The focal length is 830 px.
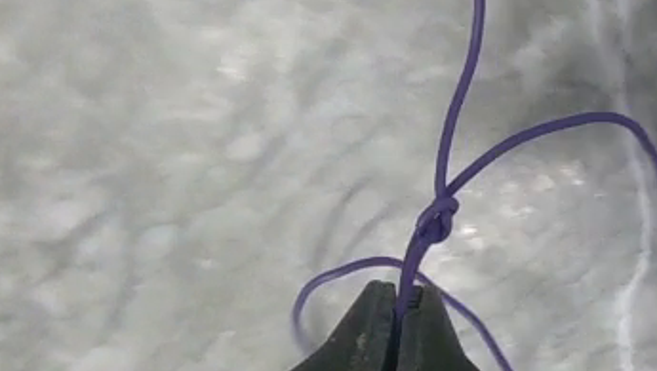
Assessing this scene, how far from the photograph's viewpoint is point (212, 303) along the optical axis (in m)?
0.212

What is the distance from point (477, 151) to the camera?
0.550 feet

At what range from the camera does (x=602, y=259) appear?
170 mm

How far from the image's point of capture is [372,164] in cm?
17.7

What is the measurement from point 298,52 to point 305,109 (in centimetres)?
1.3

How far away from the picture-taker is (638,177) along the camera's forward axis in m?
0.158

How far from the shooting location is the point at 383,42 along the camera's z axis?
16.3 cm

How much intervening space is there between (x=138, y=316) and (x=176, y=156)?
53 millimetres

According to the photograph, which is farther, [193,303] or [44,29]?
[193,303]

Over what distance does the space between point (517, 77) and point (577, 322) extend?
0.195 feet

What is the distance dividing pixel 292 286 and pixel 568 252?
6.7cm

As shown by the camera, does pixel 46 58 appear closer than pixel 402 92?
No

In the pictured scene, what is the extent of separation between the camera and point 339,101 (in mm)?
173

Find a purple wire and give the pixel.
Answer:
(480,4)

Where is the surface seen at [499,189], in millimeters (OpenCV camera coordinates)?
(36, 1, 170)

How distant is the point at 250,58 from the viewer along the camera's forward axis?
0.174 metres

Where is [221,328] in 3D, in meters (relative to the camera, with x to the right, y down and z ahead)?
(-0.026, 0.036, 0.216)

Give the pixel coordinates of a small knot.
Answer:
[433, 215]

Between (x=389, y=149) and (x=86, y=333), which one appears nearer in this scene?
(x=389, y=149)
